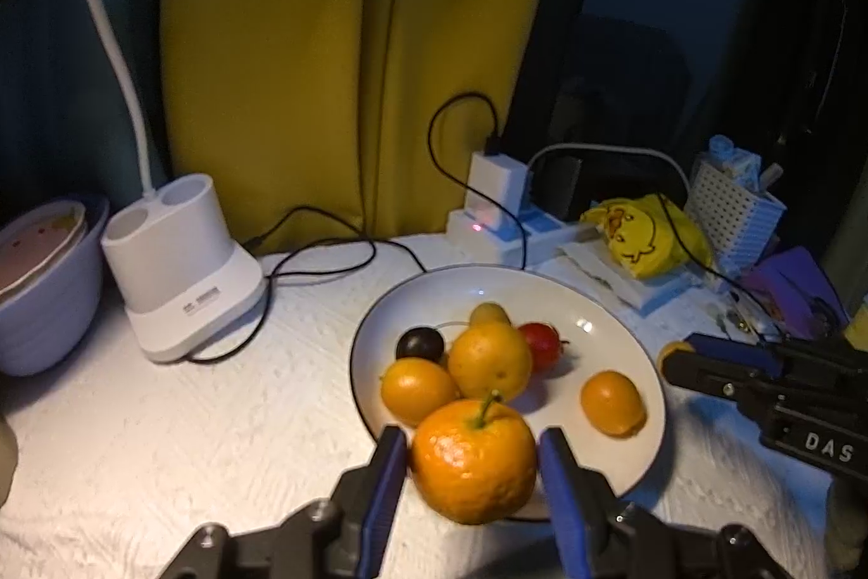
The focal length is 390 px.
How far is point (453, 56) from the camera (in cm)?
22.3
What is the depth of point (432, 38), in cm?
20.9
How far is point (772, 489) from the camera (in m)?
0.198
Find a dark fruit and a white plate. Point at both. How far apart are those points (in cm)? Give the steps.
Dark fruit: pixel (421, 342), depth ≈ 20.1 cm
White plate: pixel (439, 296), depth ≈ 24.8 cm
Gap in the image plane ≈ 3.0 cm
Depth gap = 24.8 − 20.1 = 4.7 cm
Total distance = √(gap in the image plane² + depth gap²) = √(3.0² + 4.7²) = 5.6 cm
